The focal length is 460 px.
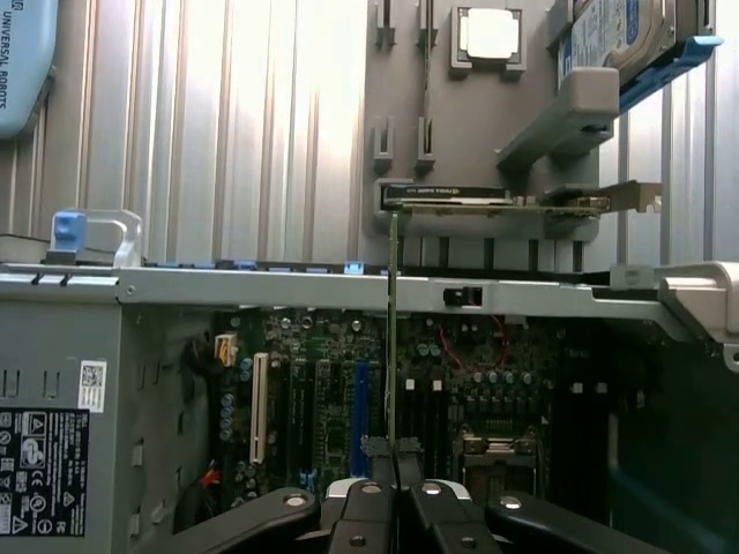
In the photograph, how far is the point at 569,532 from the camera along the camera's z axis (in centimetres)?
8.1

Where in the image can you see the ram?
(393, 335)

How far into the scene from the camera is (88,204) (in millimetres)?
392

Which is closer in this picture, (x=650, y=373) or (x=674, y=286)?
(x=674, y=286)

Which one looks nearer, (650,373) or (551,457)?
(650,373)

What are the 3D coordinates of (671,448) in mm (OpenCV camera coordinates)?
(203, 112, 302)

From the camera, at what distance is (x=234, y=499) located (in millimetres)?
367

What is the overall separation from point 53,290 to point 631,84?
0.361 meters

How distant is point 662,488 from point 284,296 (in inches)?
11.54

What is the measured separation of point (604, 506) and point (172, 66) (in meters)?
0.529

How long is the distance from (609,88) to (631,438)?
10.20 inches

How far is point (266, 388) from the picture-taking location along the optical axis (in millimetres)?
367

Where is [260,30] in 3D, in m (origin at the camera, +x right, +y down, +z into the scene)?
(-0.097, -0.225, 0.402)

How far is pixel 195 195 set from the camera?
0.395 m

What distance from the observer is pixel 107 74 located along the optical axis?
39.8 cm

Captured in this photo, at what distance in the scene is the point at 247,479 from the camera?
36.9 centimetres

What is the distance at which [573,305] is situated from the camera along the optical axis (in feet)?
0.796

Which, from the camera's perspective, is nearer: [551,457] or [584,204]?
[584,204]
